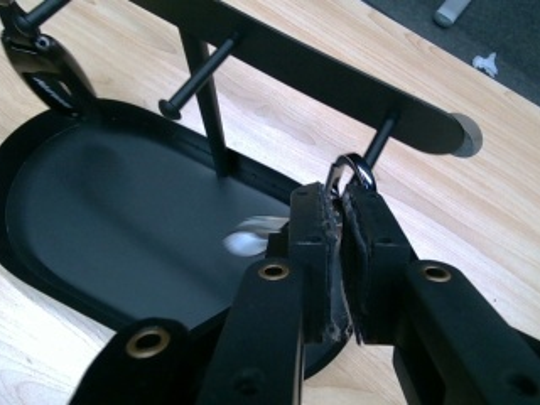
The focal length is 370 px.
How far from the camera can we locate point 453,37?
119.5 centimetres

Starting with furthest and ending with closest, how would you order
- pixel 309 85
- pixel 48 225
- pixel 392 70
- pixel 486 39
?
1. pixel 486 39
2. pixel 392 70
3. pixel 48 225
4. pixel 309 85

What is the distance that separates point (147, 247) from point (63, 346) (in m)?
0.089

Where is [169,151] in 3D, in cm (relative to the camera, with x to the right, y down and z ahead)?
(-8.5, -4.4, 32.4)

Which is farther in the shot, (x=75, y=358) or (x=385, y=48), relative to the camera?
(x=385, y=48)

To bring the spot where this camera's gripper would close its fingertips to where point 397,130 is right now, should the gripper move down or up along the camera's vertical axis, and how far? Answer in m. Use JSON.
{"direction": "up", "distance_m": 0.036}

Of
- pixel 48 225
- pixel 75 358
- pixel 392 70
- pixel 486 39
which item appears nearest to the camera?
pixel 75 358

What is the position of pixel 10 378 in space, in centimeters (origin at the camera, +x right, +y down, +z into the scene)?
(-17.9, 12.3, 27.0)

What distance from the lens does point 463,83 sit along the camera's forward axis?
365 millimetres

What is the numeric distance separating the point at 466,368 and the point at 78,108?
30.5 centimetres

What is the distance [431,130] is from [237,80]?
0.254m

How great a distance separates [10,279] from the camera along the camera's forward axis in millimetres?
290

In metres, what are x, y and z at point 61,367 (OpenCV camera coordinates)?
(-0.147, 0.117, 0.272)

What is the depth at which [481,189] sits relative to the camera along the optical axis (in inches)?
12.93

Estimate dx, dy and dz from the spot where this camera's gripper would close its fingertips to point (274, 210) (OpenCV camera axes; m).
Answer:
(-0.015, -0.002, 0.200)

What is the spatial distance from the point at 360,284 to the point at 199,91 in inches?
6.35

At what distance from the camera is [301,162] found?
0.326m

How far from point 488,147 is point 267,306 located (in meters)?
0.360

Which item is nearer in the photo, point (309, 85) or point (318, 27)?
point (309, 85)

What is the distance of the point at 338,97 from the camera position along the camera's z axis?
5.53 inches

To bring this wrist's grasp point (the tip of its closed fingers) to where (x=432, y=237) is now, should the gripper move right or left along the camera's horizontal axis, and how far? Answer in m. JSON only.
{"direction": "right", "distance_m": 0.125}

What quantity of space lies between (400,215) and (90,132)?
10.99 inches

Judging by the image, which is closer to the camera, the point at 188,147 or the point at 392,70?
the point at 188,147

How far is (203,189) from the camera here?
315mm

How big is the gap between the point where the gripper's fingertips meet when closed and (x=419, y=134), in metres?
0.055

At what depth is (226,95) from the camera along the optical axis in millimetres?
344

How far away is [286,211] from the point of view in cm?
31.0
